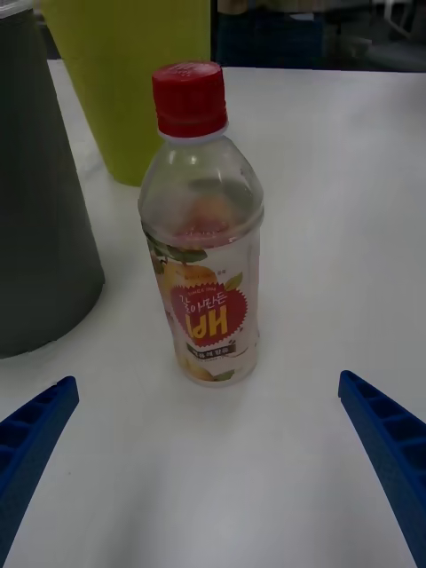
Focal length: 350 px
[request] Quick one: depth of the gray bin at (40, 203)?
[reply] 0.235 m
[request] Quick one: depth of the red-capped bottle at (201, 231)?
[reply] 0.169 m
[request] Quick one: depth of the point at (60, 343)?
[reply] 0.310 m
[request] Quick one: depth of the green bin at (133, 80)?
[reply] 0.377 m
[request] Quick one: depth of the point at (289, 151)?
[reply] 0.521 m
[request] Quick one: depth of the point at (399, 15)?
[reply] 2.244 m
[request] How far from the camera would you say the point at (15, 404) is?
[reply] 0.273 m
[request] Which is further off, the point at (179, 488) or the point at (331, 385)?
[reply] the point at (331, 385)
